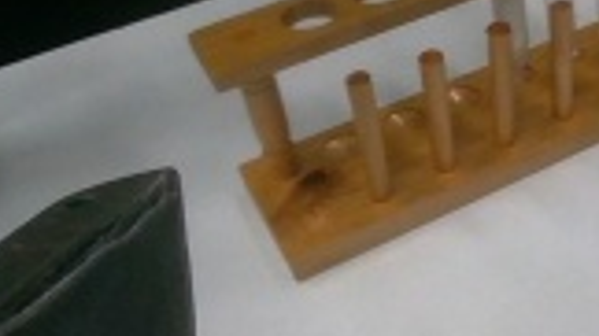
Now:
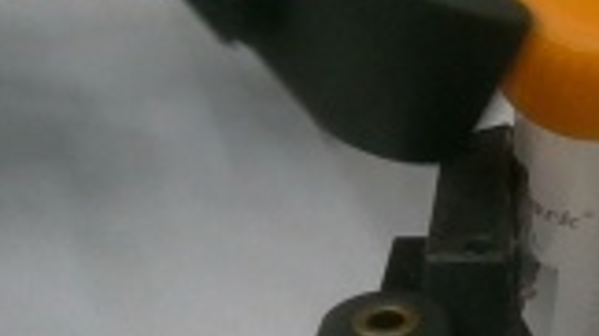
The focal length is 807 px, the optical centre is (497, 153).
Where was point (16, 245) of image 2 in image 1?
out of view
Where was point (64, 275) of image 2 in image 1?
out of view
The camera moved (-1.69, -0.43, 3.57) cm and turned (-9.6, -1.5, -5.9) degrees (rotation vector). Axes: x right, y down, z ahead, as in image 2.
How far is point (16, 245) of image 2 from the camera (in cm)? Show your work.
Match in image 1: out of view, so can't triangulate
Estimated depth ≈ 26.2 cm
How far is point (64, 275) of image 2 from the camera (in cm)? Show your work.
Match in image 1: out of view, so can't triangulate
Estimated depth ≈ 25.4 cm
